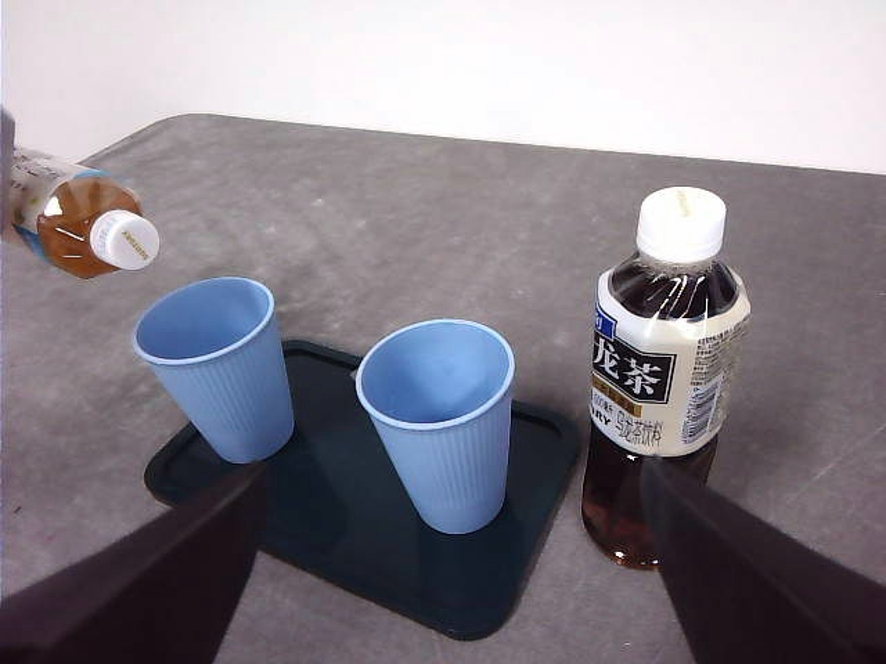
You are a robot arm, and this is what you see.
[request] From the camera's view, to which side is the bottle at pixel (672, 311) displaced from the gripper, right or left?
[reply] Right.
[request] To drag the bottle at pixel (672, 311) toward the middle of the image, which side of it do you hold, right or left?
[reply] Left.
